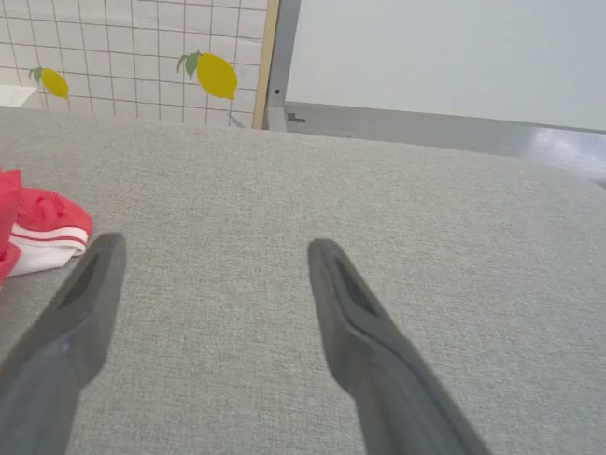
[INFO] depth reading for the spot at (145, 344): 227 millimetres
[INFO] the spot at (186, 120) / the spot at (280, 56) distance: 268 millimetres
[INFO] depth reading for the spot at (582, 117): 1237 millimetres
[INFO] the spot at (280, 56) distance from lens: 1032 millimetres
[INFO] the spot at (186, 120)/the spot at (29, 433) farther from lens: The spot at (186, 120)
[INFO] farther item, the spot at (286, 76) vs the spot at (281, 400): The spot at (286, 76)
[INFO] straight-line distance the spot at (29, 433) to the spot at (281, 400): 175 millimetres
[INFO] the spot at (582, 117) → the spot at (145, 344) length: 1289 millimetres
